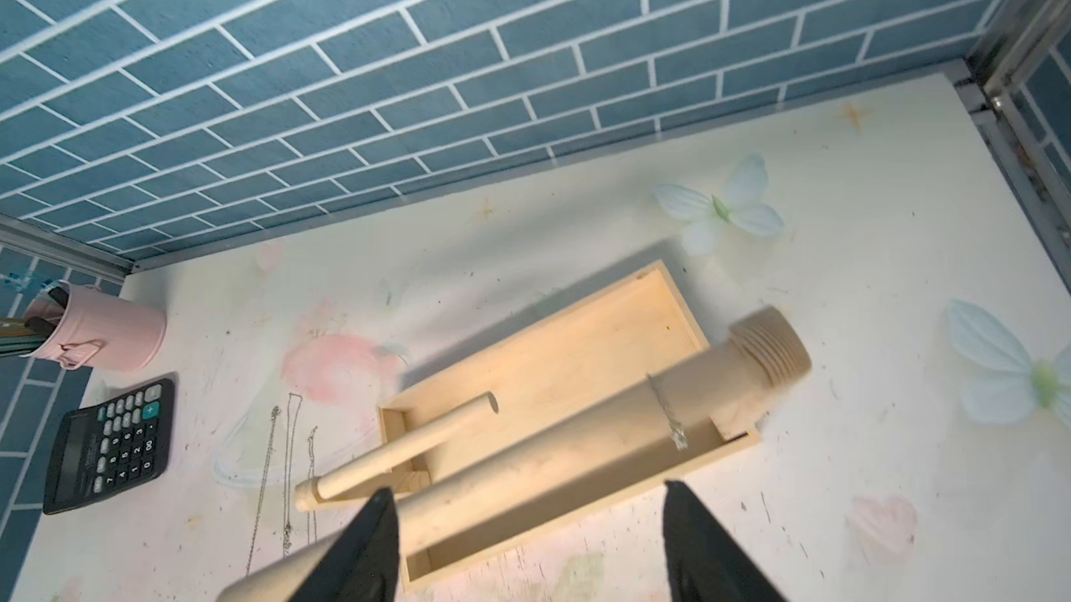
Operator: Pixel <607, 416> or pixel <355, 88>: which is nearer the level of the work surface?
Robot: pixel <355, 88>
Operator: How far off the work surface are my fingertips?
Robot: 12.4 inches
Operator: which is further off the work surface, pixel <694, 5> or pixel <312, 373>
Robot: pixel <694, 5>
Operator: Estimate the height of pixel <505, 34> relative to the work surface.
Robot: 6.2 inches
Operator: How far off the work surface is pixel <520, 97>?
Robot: 3.3 inches
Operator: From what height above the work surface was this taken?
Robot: 16.4 inches
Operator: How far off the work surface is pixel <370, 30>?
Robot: 8.0 inches
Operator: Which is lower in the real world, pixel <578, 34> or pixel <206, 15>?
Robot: pixel <578, 34>
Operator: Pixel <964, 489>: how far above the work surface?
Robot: 0.0 inches
